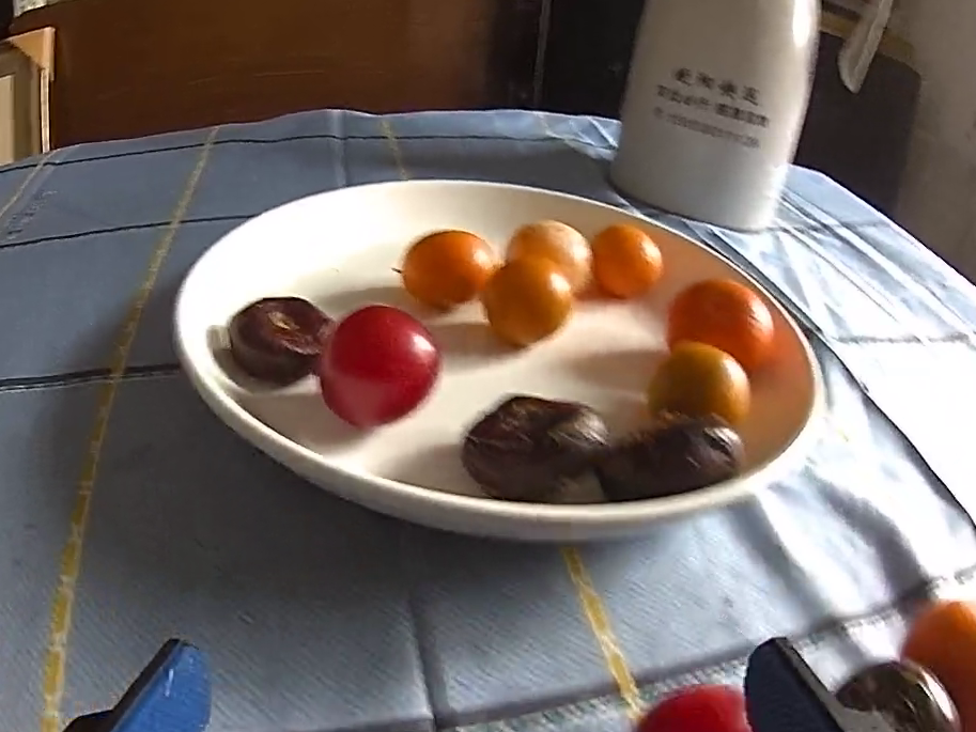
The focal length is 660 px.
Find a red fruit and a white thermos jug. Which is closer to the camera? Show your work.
Red fruit: pixel (380, 366), depth ≈ 20.0 cm
White thermos jug: pixel (732, 50), depth ≈ 36.2 cm
Depths: 20.0 < 36.2
Closer: red fruit
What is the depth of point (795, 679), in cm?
8.9
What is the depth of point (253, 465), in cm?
21.7
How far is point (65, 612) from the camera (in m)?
0.164
